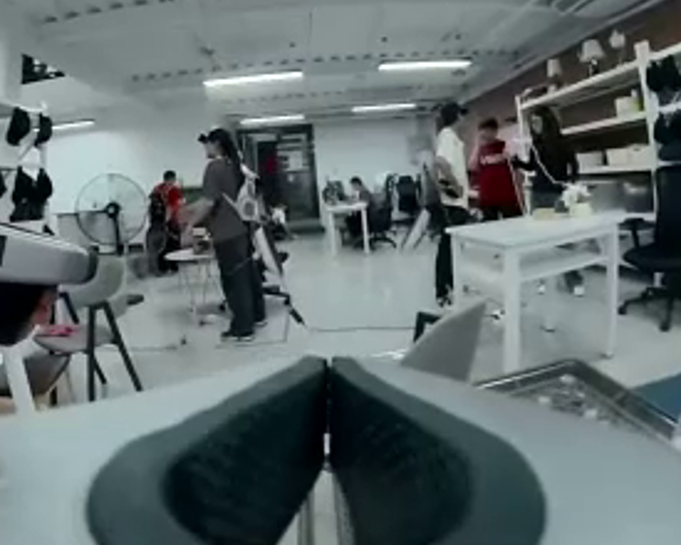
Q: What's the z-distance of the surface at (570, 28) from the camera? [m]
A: 3.340 m, roughly.
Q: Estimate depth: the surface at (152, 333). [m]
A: 2.979 m from the camera.
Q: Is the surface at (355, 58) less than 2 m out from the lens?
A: no
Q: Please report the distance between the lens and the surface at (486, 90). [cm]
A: I'd estimate 441.6 cm.
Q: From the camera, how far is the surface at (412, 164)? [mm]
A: Somewhere near 4583 mm.
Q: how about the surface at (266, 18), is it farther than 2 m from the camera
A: yes
